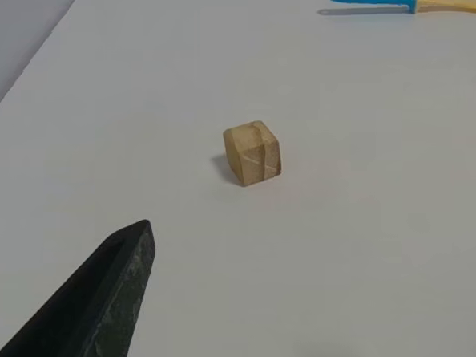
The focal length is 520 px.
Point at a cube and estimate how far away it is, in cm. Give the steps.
Position in the image: (252, 142)
Opposite edges: (244, 124), (262, 180)
Size in pixels = sqrt((262 - 244)^2 + (180 - 124)^2) = 59 px
Real size ≈ 3.4 cm
Distance = focal length * real size / size in pixels = 520 * 3.4 / 59 = 30.0 cm
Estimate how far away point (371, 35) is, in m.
0.430
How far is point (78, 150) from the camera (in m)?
0.351
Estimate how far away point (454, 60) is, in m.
0.393
